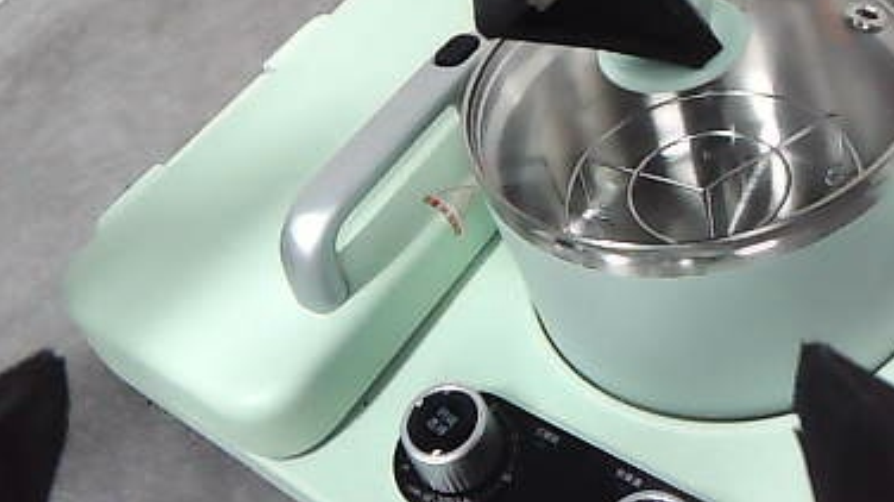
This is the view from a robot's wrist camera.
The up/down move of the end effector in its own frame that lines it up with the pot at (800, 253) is 8 cm down.
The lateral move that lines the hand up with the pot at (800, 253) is 11 cm right.
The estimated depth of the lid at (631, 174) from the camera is 38 cm.
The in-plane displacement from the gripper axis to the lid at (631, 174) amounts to 7 cm right and 8 cm down.
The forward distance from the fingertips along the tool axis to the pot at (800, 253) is 18 cm.
